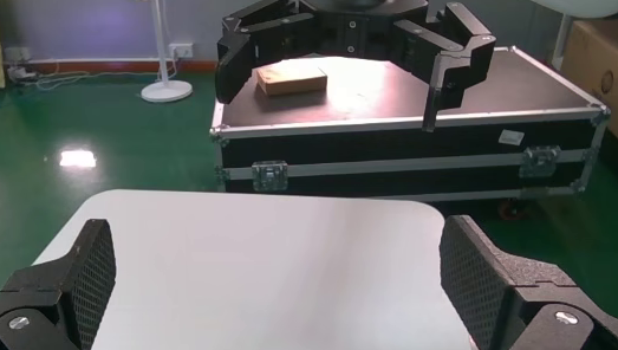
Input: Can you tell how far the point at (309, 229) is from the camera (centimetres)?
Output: About 74.5 centimetres
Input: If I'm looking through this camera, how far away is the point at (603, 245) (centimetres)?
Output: About 193.4 centimetres
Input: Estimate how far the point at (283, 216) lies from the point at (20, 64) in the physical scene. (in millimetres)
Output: About 3720 millimetres
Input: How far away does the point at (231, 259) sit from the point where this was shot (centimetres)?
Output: About 69.3 centimetres
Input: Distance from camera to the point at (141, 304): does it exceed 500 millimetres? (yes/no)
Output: Yes
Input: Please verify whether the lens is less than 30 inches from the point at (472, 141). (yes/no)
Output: No
